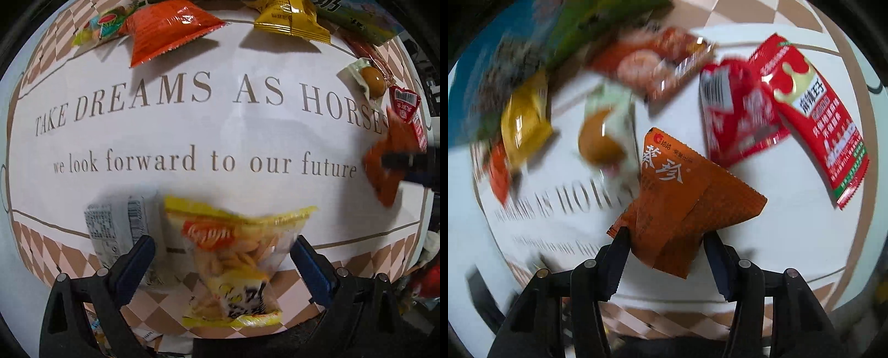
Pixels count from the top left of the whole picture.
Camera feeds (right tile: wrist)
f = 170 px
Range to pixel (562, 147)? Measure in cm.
15.0 centimeters

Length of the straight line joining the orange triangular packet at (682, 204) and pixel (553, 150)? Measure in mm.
156 millimeters

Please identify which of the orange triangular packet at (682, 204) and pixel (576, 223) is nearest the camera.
the orange triangular packet at (682, 204)

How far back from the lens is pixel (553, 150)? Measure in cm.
15.4 centimeters

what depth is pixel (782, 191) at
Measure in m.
0.109 meters

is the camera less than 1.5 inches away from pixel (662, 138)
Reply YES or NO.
NO

